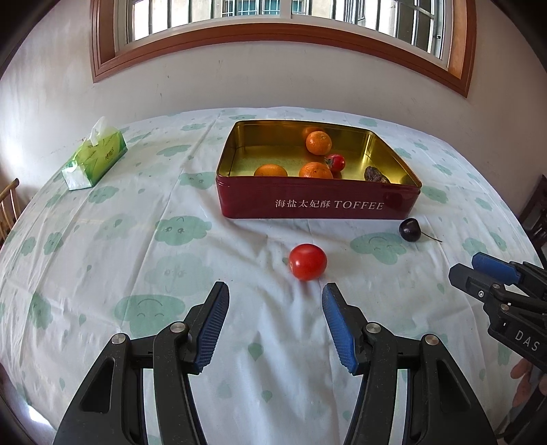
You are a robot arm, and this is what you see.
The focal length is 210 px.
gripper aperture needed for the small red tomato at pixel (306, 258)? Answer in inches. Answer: 1.2 inches
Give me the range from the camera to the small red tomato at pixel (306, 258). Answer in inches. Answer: 6.4 inches
